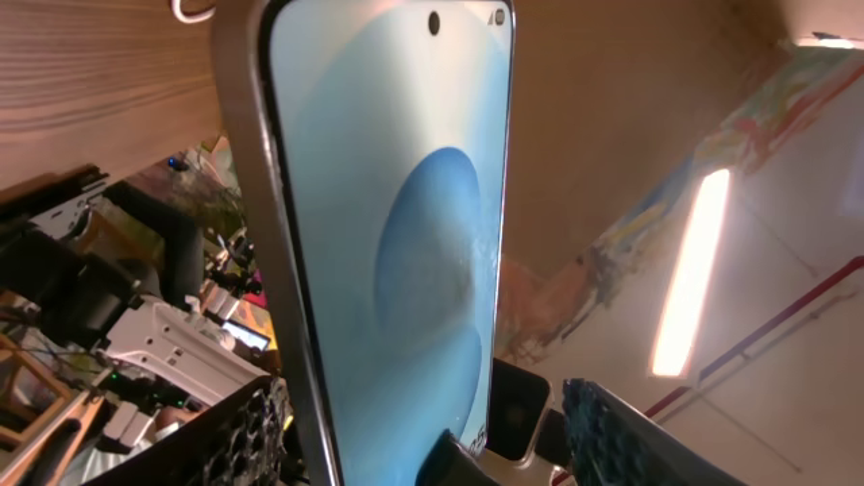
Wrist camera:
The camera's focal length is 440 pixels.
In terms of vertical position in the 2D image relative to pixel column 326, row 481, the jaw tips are further up.
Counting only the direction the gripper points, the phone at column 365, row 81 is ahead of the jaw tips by 0.9cm.
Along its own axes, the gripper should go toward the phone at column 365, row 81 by 1.1cm to the left and 6.4cm up.
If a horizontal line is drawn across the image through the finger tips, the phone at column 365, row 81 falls above it.
